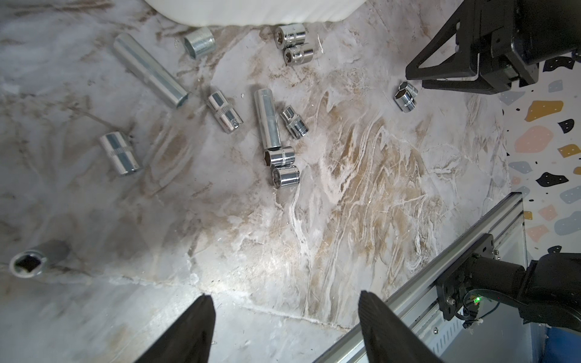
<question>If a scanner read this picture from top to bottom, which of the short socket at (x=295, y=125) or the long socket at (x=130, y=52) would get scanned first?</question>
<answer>the long socket</answer>
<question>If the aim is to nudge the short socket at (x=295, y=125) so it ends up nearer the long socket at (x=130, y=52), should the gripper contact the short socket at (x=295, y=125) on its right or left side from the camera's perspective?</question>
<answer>right</answer>
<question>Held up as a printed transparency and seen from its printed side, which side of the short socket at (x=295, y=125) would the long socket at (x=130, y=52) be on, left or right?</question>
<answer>left</answer>
